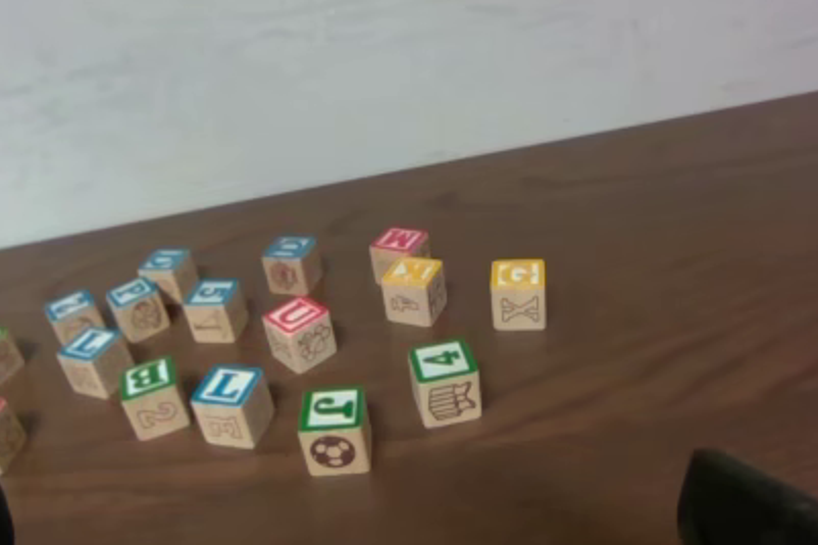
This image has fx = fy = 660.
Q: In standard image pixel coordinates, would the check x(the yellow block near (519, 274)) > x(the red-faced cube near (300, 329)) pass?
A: yes
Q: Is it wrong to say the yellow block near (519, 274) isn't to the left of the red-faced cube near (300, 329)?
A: no
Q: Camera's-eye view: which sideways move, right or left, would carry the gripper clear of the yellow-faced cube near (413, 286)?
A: left
